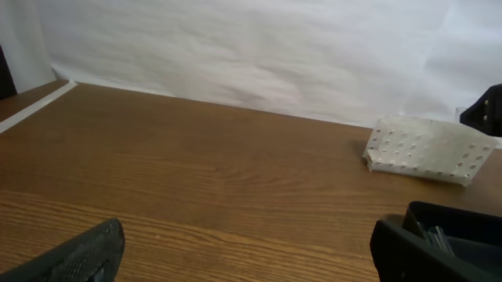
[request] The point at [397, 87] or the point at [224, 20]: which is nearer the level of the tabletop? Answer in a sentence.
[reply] Of the point at [397, 87] and the point at [224, 20], the point at [397, 87] is lower.
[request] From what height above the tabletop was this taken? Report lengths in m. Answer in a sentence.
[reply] The lens's height over the tabletop is 0.251 meters.
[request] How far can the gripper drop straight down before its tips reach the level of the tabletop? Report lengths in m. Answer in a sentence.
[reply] To bring its tips level with the tabletop, the hand must descend 0.172 meters.
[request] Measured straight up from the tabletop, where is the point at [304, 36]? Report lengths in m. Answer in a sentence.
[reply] Relative to the tabletop, the height of the point at [304, 36] is 0.184 meters.
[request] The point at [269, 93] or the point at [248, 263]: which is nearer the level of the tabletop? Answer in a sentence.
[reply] The one that's lower is the point at [248, 263].
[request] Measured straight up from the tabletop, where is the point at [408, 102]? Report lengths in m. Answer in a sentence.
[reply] The point at [408, 102] is 0.076 meters above the tabletop.
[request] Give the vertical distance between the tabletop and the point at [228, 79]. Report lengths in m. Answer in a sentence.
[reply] Relative to the tabletop, the height of the point at [228, 79] is 0.066 meters.
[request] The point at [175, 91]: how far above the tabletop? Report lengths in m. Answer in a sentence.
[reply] The point at [175, 91] is 0.017 meters above the tabletop.
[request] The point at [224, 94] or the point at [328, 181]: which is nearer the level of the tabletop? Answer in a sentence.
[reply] Of the point at [224, 94] and the point at [328, 181], the point at [328, 181] is lower.
